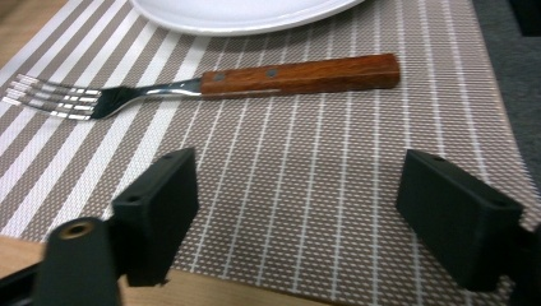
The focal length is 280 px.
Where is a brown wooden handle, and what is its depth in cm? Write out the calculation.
Location: (365, 73)
Edges: (202, 86), (399, 69)
Size in pixels = sqrt((399 - 202)**2 + (86 - 69)**2) = 198 px
Actual size ~ 9.6 cm
Depth = focal length * actual size / size in pixels = 280 * 9.6 / 198 = 13.6 cm
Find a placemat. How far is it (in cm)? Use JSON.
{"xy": [301, 231], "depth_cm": 10.4}
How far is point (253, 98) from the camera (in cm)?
14.4
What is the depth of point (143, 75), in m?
0.168
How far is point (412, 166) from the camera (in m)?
0.081
